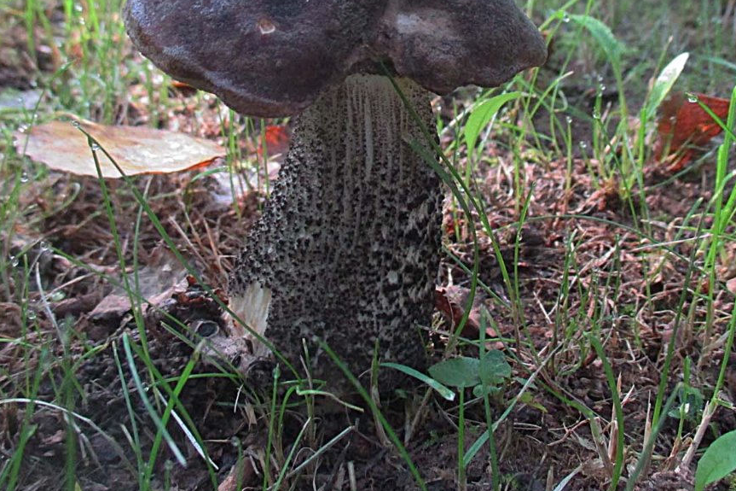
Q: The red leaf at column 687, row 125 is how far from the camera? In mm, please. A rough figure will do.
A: Approx. 340 mm.
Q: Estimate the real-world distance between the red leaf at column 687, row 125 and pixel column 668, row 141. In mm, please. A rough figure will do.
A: Approx. 9 mm.
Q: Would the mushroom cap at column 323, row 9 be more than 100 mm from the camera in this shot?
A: Yes.
